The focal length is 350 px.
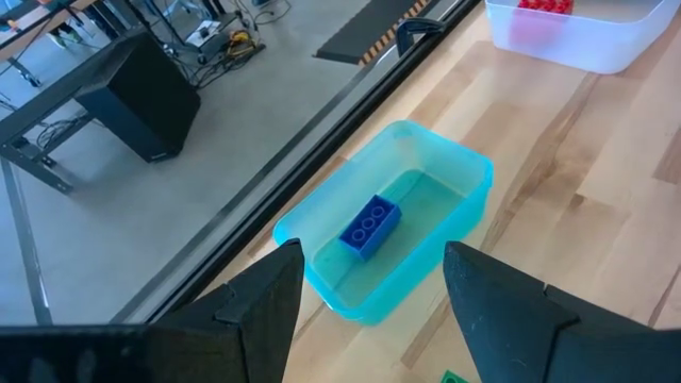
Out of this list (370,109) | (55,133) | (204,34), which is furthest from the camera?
(204,34)

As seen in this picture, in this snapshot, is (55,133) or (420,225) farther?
(55,133)

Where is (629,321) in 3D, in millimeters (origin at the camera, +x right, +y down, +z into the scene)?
(51, 23, 60)

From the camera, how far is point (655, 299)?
254mm

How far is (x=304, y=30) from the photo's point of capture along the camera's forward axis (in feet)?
8.936

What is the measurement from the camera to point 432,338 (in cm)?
29.0

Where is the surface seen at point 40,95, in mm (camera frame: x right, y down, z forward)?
(-1939, -637, 2185)

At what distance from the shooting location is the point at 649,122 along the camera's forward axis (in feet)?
1.110

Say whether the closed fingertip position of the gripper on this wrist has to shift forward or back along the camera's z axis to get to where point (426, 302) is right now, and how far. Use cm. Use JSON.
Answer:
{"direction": "forward", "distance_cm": 20.1}

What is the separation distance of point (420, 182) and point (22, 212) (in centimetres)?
324.9

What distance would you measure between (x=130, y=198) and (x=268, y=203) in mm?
2128

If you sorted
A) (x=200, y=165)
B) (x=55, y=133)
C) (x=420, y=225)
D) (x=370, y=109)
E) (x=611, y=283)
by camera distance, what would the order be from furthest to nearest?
(x=55, y=133), (x=200, y=165), (x=370, y=109), (x=420, y=225), (x=611, y=283)

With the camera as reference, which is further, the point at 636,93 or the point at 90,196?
the point at 90,196

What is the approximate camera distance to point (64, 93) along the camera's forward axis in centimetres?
207.9

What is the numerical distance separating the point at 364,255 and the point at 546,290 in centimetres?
27.3

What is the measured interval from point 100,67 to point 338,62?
145.2 centimetres

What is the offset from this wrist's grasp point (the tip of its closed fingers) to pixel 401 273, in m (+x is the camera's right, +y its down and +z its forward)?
(0.036, 0.044, 0.165)

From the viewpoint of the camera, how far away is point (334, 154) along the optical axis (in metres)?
0.466

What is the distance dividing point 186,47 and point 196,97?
2.204 feet

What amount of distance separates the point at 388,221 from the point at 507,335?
0.914 ft

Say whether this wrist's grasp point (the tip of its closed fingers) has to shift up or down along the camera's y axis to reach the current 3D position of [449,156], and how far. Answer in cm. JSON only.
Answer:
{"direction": "up", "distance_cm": 5.6}

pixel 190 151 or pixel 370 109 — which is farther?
pixel 190 151

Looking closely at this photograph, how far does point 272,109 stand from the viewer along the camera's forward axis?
2217mm

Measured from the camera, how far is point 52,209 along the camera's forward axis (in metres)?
2.401

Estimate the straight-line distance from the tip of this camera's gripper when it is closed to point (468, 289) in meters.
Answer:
0.031

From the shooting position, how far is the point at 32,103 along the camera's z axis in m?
2.150

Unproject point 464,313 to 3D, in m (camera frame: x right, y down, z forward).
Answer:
(0.032, 0.032, 0.091)
